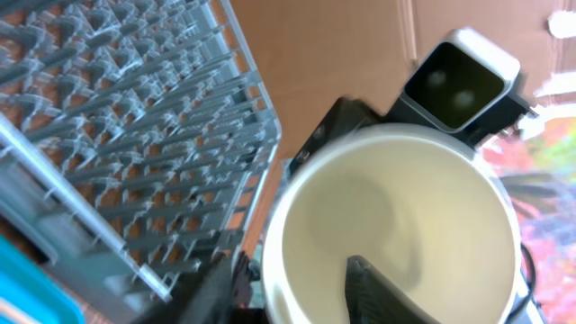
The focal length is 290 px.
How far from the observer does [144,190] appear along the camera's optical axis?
0.40m

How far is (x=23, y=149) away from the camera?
0.681ft

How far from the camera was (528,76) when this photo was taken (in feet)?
2.27

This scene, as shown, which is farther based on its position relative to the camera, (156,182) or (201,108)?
(201,108)

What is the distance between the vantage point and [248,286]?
603 millimetres

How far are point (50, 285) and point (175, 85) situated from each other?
34.0 cm

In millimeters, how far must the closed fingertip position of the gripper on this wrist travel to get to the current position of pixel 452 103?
131

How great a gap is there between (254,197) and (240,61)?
29.9 cm

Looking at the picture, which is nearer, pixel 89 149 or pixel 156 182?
pixel 89 149

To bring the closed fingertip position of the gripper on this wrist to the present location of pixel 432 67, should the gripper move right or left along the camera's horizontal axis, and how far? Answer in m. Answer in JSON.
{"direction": "right", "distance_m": 0.080}

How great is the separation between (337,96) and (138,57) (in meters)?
0.50

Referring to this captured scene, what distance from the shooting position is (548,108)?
721mm

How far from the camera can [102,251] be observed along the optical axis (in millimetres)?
265

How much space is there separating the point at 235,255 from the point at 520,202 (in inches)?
36.08

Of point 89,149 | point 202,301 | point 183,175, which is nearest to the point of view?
point 202,301

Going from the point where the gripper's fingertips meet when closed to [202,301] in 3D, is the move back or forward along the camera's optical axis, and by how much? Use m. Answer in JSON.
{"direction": "back", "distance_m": 0.033}

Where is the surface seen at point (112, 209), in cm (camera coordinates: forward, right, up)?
(33.4, -20.2, -5.3)

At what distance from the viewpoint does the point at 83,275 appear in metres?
0.29

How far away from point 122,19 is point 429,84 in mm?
437

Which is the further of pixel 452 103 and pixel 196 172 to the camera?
pixel 196 172

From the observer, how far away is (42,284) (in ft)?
0.90

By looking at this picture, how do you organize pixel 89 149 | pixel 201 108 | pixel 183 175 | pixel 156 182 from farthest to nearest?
pixel 201 108 → pixel 183 175 → pixel 156 182 → pixel 89 149

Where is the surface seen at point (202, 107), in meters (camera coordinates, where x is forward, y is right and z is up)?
(0.530, -0.156, 0.101)

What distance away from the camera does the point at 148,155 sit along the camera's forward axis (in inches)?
16.86

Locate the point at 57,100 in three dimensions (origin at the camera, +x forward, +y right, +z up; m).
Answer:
(0.323, -0.259, 0.070)

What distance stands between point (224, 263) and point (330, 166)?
0.07 m

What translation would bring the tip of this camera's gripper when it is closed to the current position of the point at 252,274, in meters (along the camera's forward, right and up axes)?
(0.533, -0.077, -0.207)
